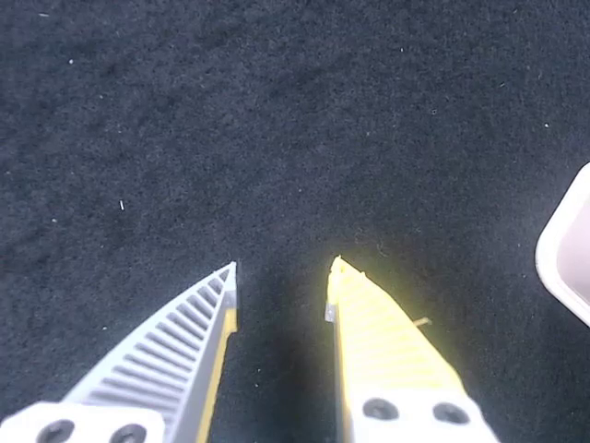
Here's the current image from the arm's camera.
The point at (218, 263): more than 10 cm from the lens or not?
Yes.
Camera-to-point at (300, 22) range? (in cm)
Approximately 17.0 cm.
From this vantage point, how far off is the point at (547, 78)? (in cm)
Approximately 19.3 cm.
